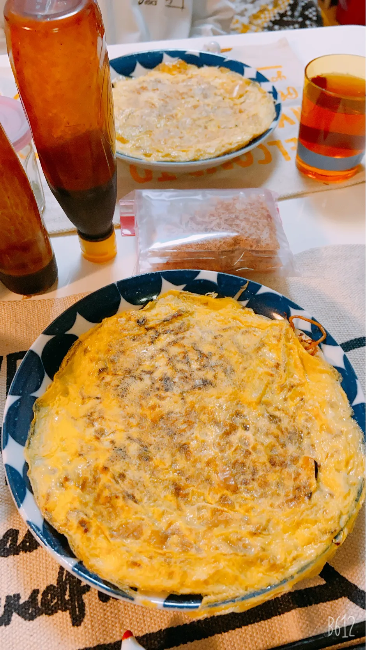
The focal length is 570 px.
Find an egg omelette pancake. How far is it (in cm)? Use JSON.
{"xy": [188, 113], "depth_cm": 68.9}
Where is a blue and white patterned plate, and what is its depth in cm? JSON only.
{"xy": [197, 60], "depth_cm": 75.7}
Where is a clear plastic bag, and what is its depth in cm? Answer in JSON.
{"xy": [208, 230], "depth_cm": 57.5}
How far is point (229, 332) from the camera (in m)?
0.508
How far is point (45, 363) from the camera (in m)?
0.485
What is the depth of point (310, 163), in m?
0.655
